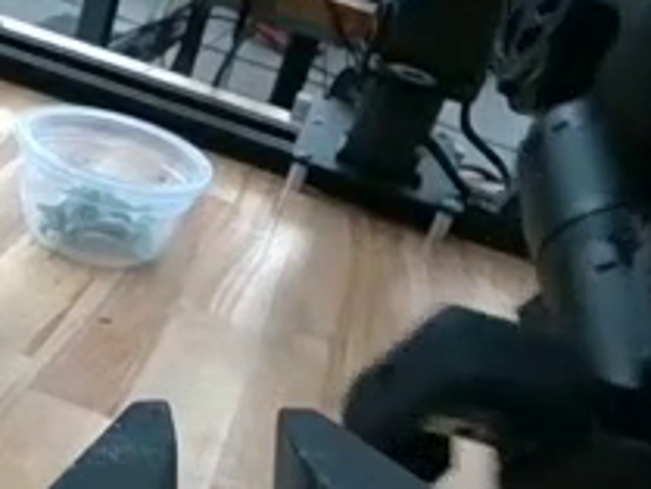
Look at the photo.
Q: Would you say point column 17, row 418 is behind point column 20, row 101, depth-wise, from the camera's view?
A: Nope
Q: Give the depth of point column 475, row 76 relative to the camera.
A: About 0.726m
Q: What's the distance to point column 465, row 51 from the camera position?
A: About 0.713m
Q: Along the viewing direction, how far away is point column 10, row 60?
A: About 0.797m
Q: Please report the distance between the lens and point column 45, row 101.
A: About 0.781m
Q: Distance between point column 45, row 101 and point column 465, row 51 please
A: About 0.321m
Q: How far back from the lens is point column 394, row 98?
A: About 0.759m
